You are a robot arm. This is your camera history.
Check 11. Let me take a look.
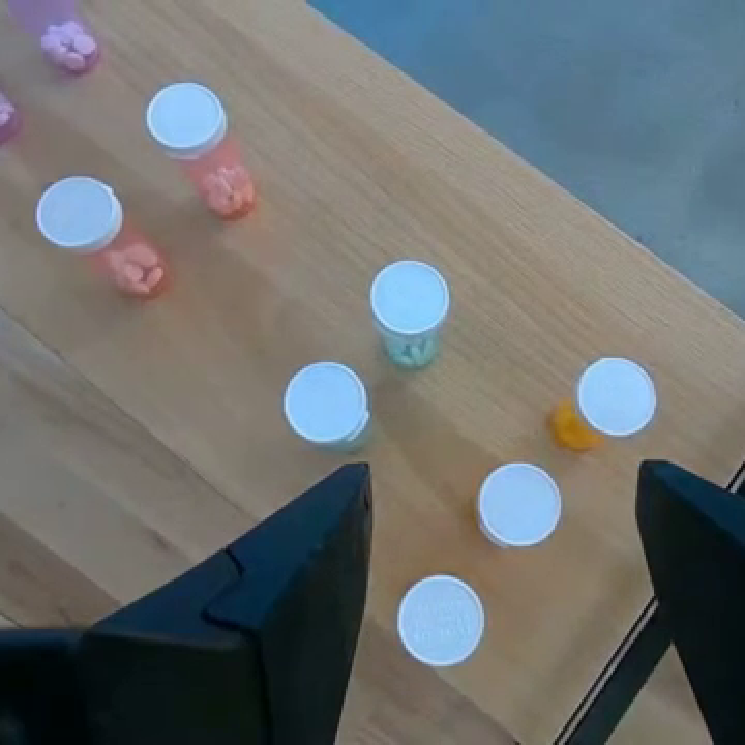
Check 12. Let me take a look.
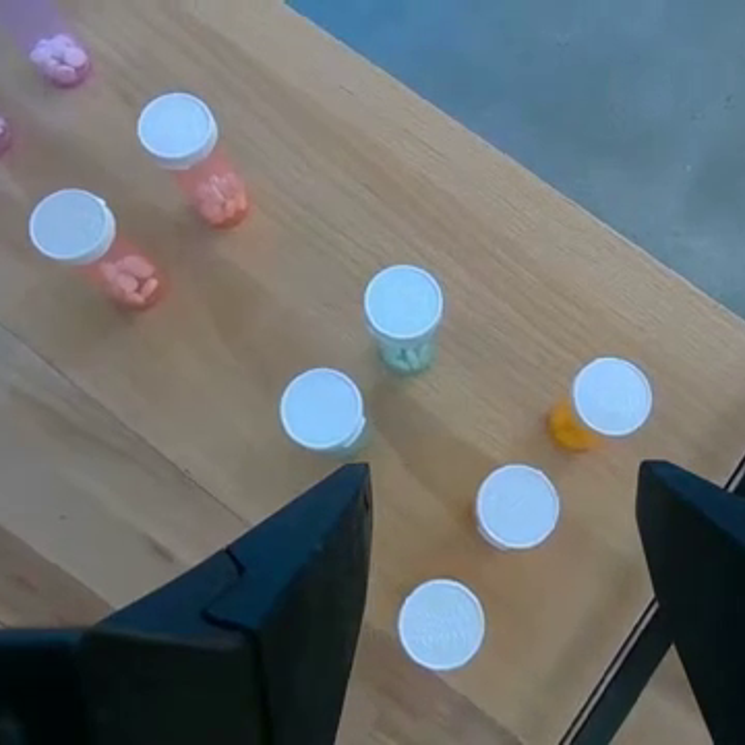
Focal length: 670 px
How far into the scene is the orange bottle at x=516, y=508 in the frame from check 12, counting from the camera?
roughly 21.3 cm
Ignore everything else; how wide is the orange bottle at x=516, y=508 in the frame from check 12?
roughly 2.7 cm
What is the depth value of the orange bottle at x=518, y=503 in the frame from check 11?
roughly 21.3 cm
